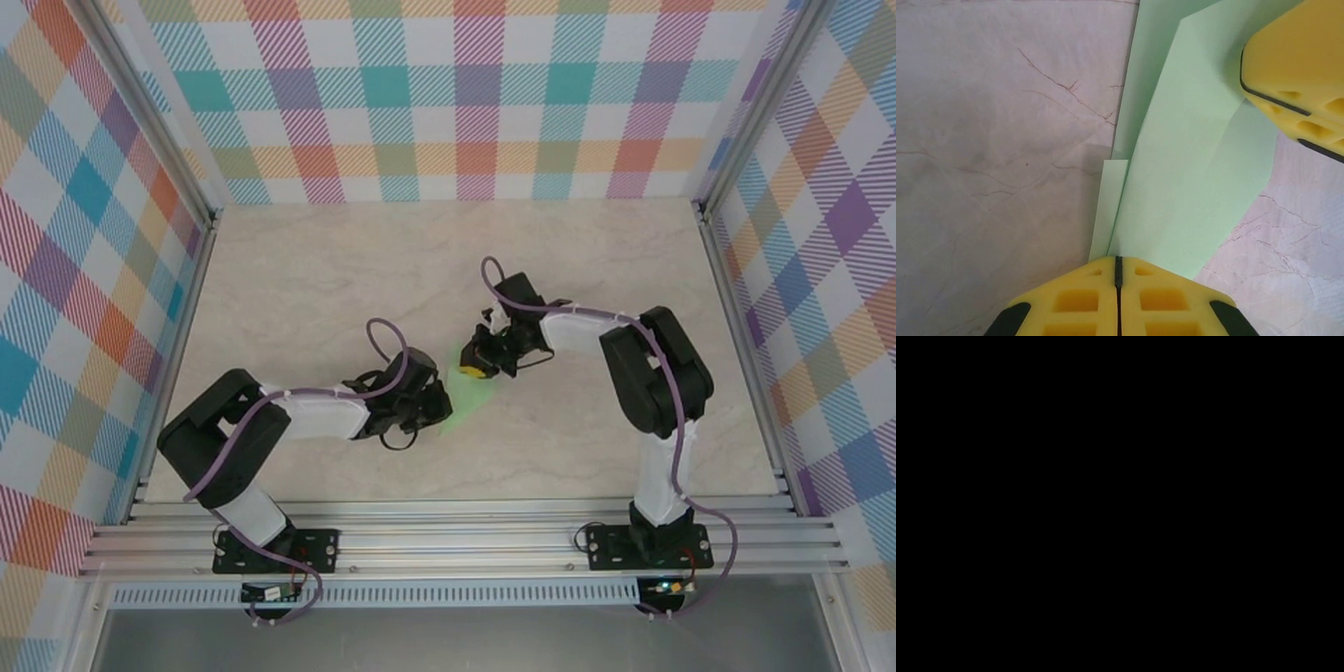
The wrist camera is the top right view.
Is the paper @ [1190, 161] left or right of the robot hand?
right
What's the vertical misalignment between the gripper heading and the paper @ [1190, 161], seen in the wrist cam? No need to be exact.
1 inch up
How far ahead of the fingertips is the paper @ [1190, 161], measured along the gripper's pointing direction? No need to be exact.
1 inch
